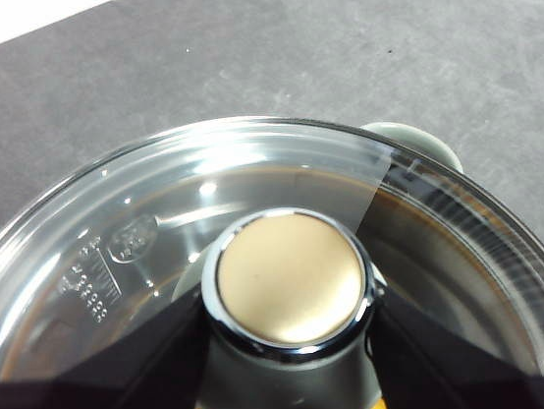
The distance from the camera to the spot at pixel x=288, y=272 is 0.109 m.
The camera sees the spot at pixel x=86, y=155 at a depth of 0.407 m.
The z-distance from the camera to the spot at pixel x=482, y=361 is 0.083 m.
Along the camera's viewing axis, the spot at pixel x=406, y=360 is 0.100 m out.
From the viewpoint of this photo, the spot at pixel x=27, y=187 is 0.384 m away.
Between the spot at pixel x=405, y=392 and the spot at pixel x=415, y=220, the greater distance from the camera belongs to the spot at pixel x=415, y=220.
